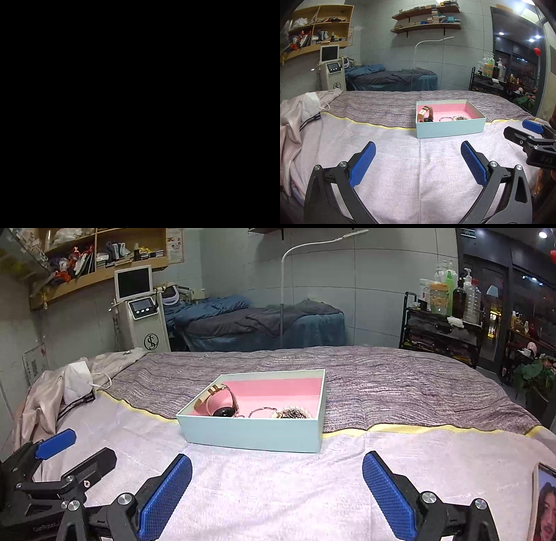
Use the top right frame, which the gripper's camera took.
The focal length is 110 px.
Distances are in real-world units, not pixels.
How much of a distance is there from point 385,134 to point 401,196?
18.2 centimetres

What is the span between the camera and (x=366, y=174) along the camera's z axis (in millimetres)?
160

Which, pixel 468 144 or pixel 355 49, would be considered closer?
pixel 468 144

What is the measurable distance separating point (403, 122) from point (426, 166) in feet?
0.614

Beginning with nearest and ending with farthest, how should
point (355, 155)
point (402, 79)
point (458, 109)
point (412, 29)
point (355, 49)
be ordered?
point (355, 155) → point (458, 109) → point (402, 79) → point (412, 29) → point (355, 49)

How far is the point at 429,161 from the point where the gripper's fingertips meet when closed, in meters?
0.102

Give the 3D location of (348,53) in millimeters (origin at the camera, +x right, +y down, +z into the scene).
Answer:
(-1801, -1517, 2031)

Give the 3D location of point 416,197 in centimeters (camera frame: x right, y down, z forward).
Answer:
(-0.2, 13.8, 12.7)

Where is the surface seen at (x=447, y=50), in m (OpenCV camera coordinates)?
(0.439, -0.905, 1.337)

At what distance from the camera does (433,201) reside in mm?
121

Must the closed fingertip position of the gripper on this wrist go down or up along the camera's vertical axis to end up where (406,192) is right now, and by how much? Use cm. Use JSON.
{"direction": "down", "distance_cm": 9.9}

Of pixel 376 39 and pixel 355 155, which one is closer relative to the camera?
pixel 355 155

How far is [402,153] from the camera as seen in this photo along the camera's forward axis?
0.728 feet

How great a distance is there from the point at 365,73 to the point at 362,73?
0.206 ft

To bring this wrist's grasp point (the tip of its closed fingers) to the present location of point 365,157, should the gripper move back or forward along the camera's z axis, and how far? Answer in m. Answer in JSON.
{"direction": "back", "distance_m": 0.052}

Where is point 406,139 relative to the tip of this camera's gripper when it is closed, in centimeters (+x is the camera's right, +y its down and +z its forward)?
(-2.9, 3.9, 14.1)

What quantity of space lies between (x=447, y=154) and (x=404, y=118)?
20.9 centimetres

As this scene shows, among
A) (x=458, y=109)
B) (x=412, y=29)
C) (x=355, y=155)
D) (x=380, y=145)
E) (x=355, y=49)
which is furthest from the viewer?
(x=355, y=49)

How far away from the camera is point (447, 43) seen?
129.1cm

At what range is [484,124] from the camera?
260 mm

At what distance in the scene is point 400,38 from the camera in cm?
163.7

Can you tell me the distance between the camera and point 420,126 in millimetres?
259

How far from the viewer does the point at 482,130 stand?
10.59 inches

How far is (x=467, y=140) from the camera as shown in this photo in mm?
249

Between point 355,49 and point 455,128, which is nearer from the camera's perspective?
point 455,128

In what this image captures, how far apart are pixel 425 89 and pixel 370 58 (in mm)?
1940

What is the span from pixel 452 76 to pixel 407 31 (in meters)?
1.143
